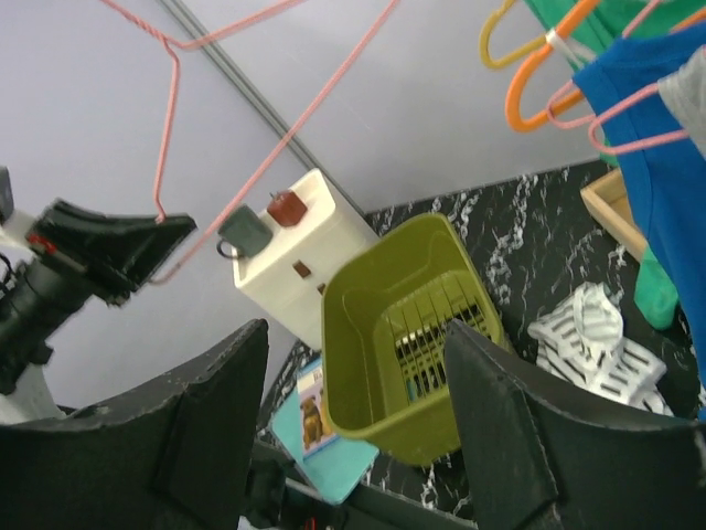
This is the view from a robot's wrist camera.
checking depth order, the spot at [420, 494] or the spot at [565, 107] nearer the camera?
spot at [565, 107]

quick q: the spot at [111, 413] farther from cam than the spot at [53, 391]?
No

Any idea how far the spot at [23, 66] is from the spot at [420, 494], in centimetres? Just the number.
98.8

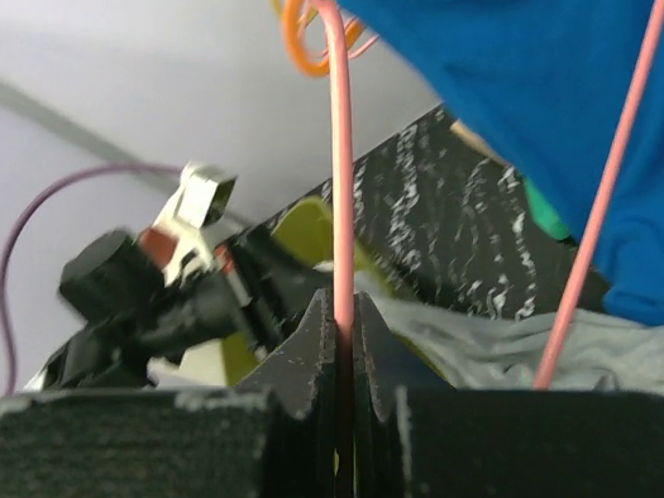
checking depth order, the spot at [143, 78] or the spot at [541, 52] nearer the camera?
spot at [541, 52]

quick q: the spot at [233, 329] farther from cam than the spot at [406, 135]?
No

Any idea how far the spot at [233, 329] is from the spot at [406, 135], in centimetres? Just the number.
66.6

